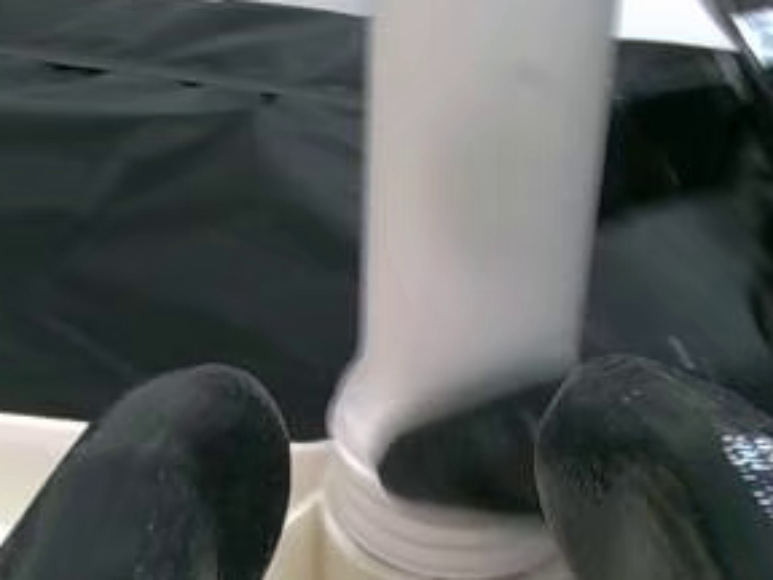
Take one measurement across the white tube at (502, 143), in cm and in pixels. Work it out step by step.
Actual span ≈ 3.6 cm
Edges: (373, 134), (603, 150)
Span in the image = √((603 - 373)² + (150 - 134)²) = 231 px
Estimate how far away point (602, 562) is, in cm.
8.4
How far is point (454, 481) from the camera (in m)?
0.181
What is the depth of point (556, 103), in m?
0.161
